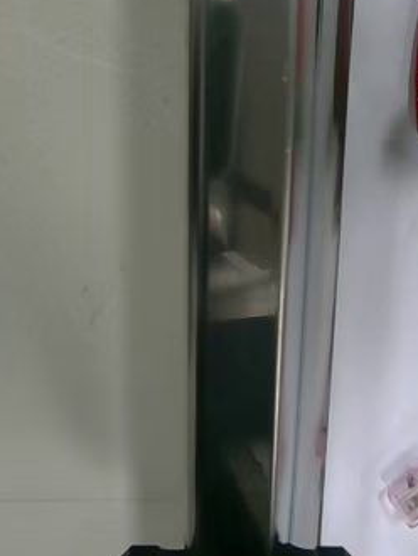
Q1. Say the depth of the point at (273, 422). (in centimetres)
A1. 8.3 cm

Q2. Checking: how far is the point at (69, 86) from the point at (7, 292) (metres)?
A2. 0.034 m

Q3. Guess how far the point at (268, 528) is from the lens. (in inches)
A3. 3.4 in

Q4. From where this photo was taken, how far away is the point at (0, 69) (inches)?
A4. 3.8 in

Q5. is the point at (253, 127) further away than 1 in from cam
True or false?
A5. true

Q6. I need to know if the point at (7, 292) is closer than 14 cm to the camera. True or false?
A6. true

